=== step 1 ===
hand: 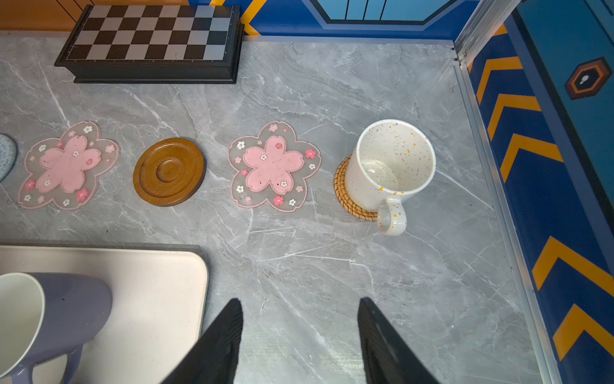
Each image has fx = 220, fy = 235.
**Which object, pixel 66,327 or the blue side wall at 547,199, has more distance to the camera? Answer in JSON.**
{"estimate": "blue side wall at 547,199"}

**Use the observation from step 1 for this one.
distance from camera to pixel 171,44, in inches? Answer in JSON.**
{"estimate_in": 15.8}

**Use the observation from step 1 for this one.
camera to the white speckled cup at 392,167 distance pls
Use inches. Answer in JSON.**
{"estimate_in": 12.8}

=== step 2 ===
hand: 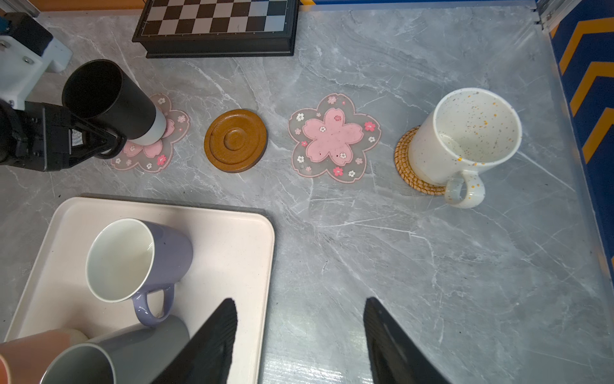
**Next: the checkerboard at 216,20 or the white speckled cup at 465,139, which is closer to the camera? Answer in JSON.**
{"estimate": "white speckled cup"}

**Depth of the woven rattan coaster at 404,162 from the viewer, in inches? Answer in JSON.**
{"estimate_in": 13.1}

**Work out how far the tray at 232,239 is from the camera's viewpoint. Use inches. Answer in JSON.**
{"estimate_in": 12.9}

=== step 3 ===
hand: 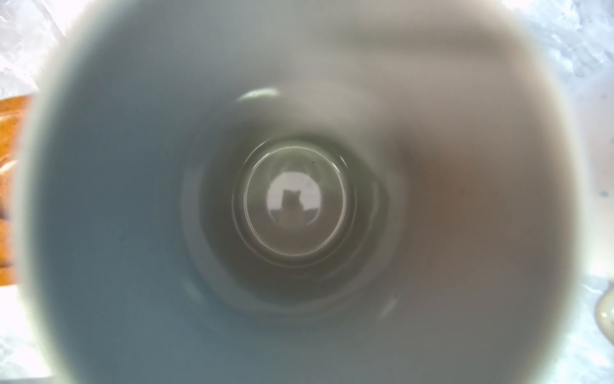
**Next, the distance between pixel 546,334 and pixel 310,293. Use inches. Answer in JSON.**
{"estimate_in": 3.6}

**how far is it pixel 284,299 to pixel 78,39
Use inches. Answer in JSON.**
{"estimate_in": 5.0}

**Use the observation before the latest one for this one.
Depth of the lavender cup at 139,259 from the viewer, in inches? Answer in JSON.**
{"estimate_in": 12.3}

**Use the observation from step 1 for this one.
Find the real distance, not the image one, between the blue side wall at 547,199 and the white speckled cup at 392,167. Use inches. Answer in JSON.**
{"estimate_in": 9.2}

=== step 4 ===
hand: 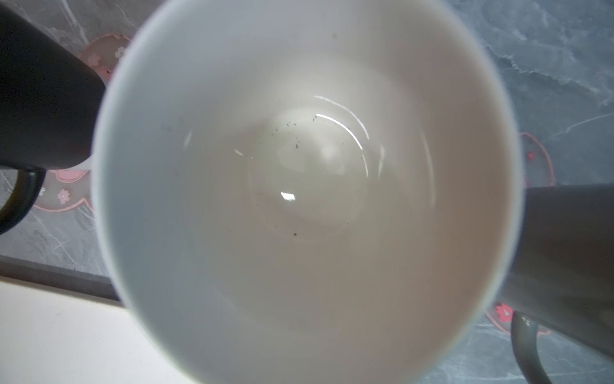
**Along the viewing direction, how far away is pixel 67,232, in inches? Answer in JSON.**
{"estimate_in": 7.3}

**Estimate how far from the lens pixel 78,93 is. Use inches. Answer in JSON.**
{"estimate_in": 5.1}

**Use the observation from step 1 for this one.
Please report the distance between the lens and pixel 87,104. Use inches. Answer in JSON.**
{"estimate_in": 15.8}

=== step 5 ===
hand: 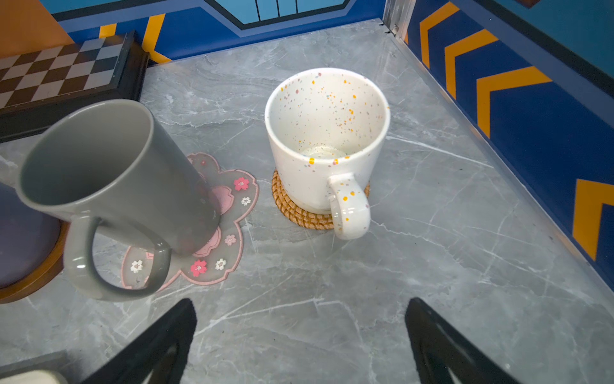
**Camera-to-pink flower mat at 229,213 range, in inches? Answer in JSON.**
{"estimate_in": 9.2}

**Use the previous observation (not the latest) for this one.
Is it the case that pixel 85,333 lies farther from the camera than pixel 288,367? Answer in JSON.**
{"estimate": true}

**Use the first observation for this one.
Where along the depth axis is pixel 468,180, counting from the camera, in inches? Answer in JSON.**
{"estimate_in": 13.5}

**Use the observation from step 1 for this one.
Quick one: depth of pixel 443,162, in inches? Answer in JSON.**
{"estimate_in": 14.0}

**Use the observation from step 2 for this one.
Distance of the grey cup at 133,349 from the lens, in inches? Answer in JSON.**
{"estimate_in": 8.7}

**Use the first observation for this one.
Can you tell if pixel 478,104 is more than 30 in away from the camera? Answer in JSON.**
{"estimate": false}

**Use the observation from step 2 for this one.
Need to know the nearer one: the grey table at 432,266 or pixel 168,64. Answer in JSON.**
{"estimate": "grey table at 432,266"}

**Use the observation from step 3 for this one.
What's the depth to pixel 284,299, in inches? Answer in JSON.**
{"estimate_in": 4.7}

